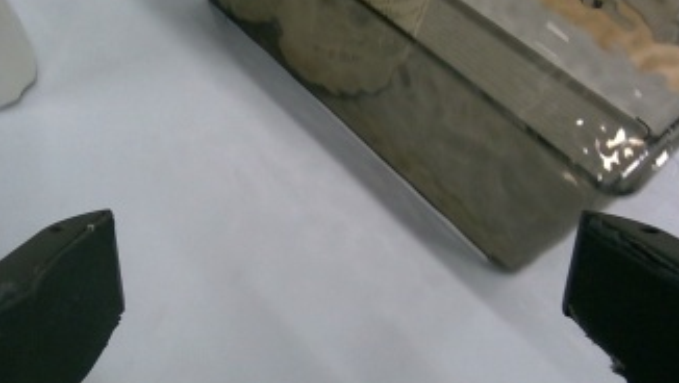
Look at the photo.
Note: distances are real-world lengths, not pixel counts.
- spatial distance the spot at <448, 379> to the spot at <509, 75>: 194 millimeters
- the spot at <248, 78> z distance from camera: 266 millimeters
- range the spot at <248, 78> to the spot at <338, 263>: 126 millimeters
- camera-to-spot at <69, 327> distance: 66 millimeters
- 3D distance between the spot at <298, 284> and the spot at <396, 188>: 73 millimeters
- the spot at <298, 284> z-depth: 203 millimeters
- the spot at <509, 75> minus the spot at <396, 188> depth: 58 millimeters
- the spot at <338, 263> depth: 212 millimeters
